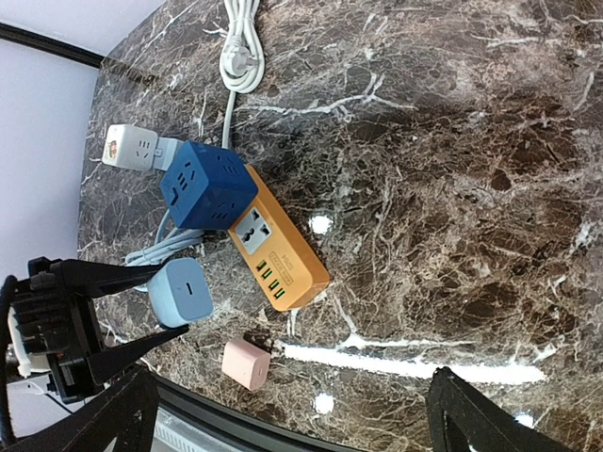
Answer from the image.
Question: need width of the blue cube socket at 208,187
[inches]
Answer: The blue cube socket at 208,187: about 3.1 in.

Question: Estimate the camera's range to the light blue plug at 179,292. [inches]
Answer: 7.7 in, roughly.

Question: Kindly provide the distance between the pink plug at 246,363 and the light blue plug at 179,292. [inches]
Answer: The distance is about 5.6 in.

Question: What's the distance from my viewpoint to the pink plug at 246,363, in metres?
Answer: 0.299 m or so.

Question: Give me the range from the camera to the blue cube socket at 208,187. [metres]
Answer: I'd estimate 0.249 m.

